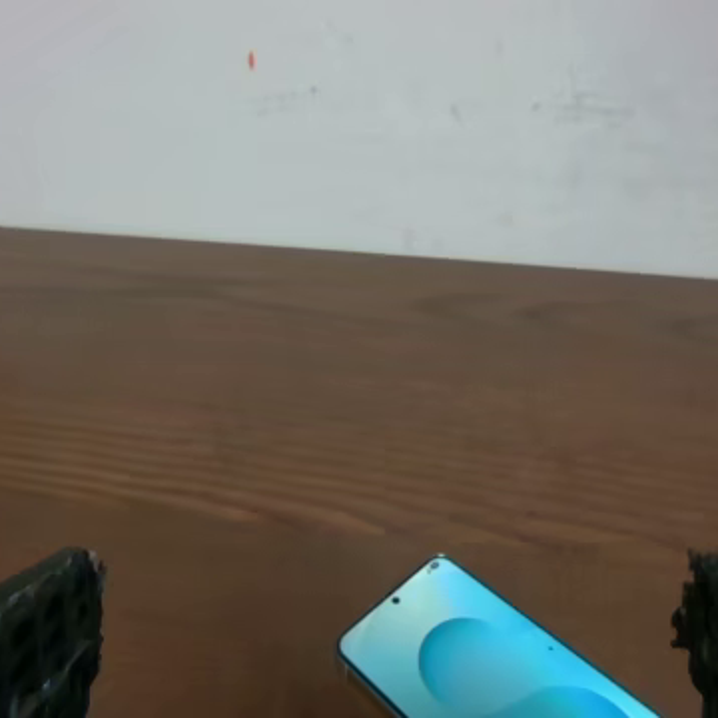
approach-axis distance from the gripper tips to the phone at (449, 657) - 4.2in.
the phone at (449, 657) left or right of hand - Right.
